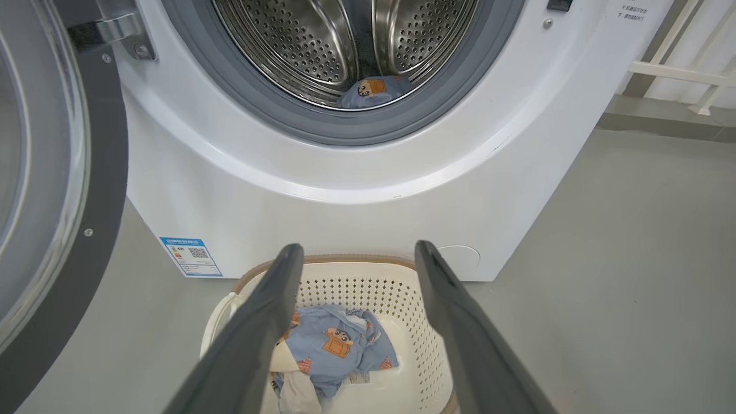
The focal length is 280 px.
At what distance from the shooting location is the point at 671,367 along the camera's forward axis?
0.443 meters

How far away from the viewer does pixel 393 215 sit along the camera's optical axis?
16.13 inches

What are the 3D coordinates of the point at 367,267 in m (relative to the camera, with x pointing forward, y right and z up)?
(0.430, 0.001, -0.103)

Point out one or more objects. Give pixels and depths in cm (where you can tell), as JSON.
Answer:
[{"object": "basket", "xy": [368, 287], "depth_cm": 45.7}, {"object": "washing machine", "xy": [345, 218], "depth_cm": 41.1}, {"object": "drum", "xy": [287, 45]}]

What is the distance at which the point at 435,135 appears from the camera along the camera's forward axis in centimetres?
34.2

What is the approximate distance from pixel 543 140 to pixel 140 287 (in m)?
0.680

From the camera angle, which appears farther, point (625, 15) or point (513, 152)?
point (513, 152)

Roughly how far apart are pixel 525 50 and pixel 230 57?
302 millimetres

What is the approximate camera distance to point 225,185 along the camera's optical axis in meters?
0.358

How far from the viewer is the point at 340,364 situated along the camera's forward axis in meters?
0.387

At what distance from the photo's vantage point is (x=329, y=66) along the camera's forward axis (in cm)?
56.5

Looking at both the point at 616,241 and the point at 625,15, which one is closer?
the point at 625,15

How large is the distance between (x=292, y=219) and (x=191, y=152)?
0.500 ft

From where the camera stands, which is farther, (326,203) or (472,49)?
(326,203)

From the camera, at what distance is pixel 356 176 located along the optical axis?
0.378 m

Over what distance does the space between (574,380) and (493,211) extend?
0.984 ft

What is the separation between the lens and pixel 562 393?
0.412 m

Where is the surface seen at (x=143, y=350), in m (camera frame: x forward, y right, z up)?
(0.436, -0.357, -0.241)
